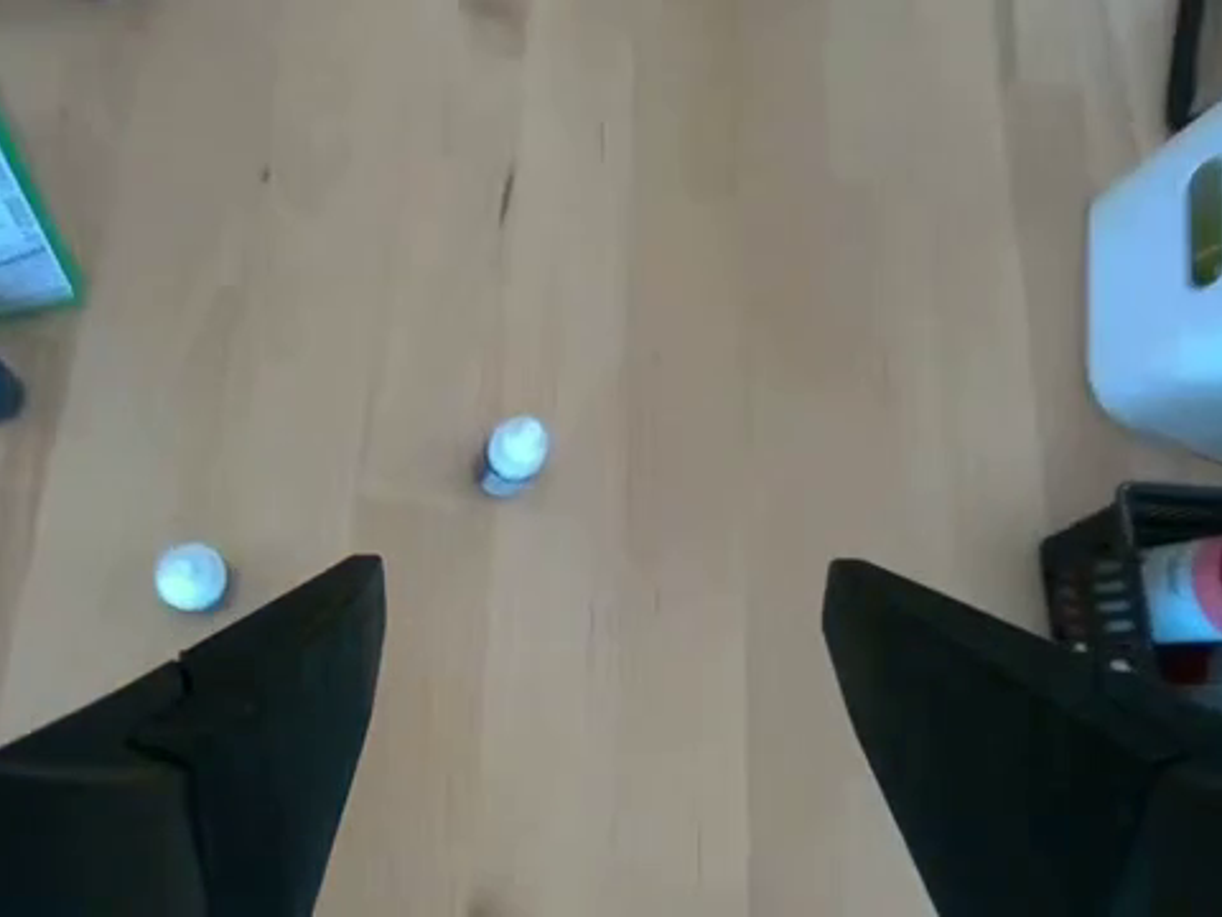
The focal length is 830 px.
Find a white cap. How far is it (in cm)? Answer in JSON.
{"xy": [192, 571], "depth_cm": 21.6}
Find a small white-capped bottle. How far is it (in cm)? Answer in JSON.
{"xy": [520, 441], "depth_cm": 25.2}
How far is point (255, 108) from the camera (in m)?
0.301
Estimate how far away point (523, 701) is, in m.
0.271
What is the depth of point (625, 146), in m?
0.338
